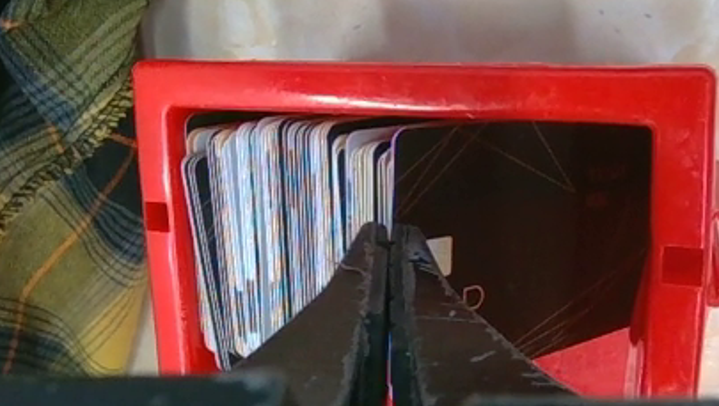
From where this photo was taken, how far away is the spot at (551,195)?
Roughly 14.2 centimetres from the viewpoint.

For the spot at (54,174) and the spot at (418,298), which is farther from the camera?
The spot at (54,174) is deeper.

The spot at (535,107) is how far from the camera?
About 12.9 centimetres from the camera.

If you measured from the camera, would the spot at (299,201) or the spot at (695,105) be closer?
That's the spot at (695,105).

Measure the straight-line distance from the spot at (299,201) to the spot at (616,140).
Looks like 6.0 centimetres.

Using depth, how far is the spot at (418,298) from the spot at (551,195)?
Best guess: 4.9 centimetres.

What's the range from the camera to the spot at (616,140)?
Maybe 13.4 centimetres.

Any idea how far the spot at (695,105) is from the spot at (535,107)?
2.5 centimetres

